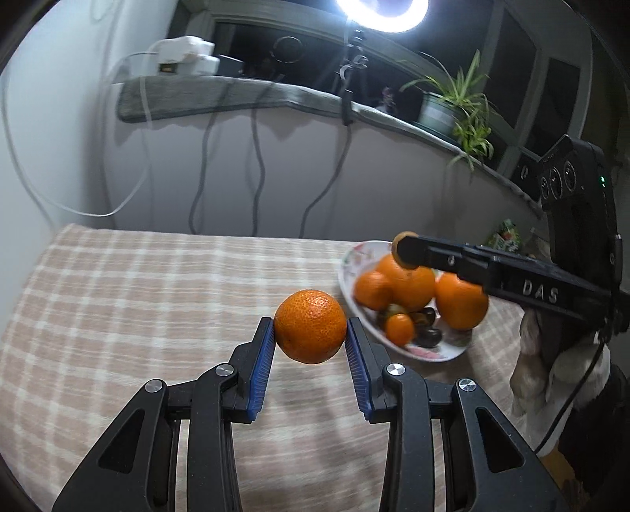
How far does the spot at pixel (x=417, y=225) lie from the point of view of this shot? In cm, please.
61.4cm
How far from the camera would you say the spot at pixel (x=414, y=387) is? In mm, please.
66mm
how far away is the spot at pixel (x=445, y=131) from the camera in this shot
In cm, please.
47.9cm
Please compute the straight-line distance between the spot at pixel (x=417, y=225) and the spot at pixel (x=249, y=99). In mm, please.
516mm
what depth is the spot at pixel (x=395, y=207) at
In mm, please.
555mm
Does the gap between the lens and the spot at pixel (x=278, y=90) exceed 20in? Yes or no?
No
